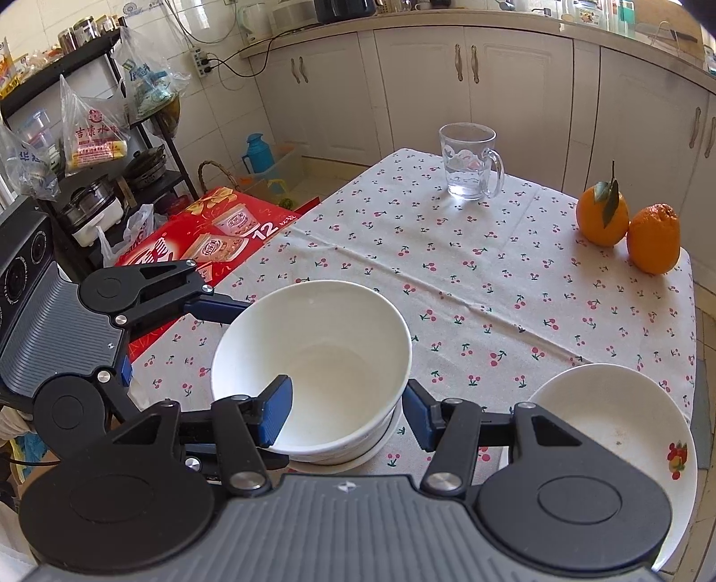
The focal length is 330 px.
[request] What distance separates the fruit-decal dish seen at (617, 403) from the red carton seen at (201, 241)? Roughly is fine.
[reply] 634mm.
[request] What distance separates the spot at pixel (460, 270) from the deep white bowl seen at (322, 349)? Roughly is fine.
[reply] 224mm.
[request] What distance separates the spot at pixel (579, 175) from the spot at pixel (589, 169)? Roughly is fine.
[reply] 48mm.
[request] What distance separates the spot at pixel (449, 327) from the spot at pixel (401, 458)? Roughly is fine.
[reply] 134mm.
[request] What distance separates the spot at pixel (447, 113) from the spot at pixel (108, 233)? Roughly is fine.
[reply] 1365mm.
